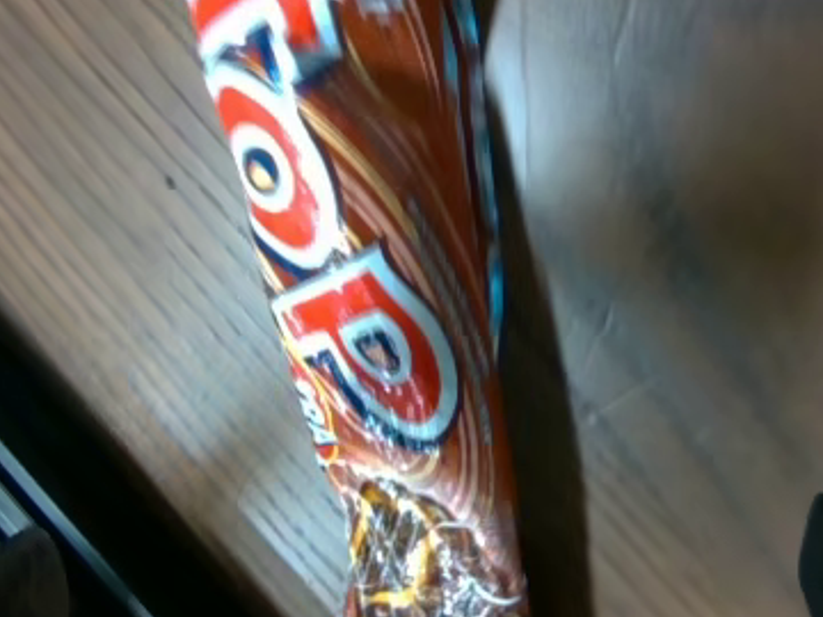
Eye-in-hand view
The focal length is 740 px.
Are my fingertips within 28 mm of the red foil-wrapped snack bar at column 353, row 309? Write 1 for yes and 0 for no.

0

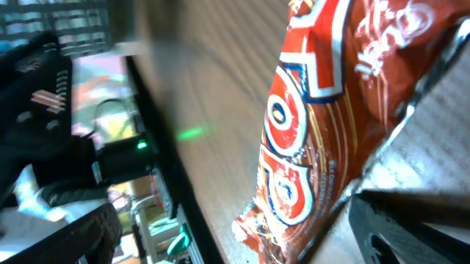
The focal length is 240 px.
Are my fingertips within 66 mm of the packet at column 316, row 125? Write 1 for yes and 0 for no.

1

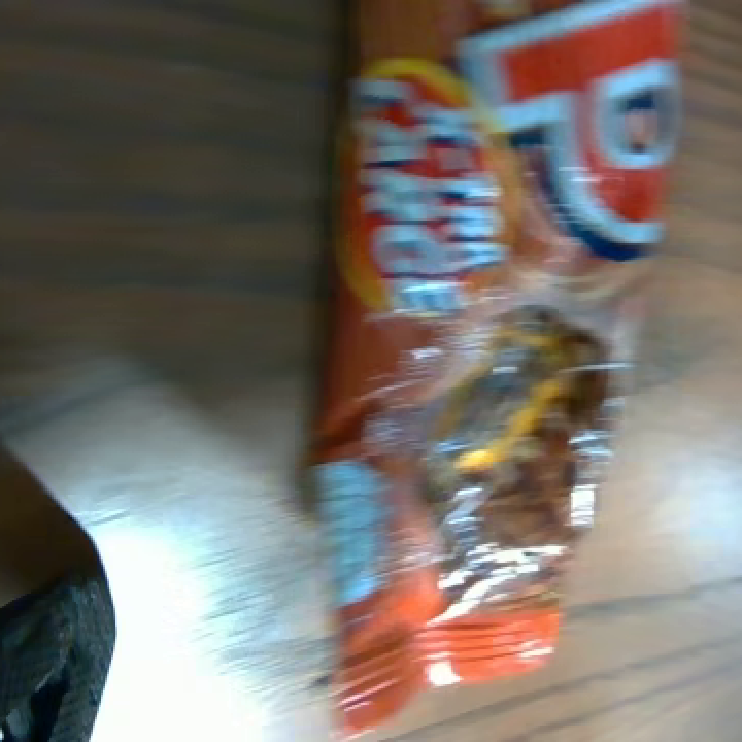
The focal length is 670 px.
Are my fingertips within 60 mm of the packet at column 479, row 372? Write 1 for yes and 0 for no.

1

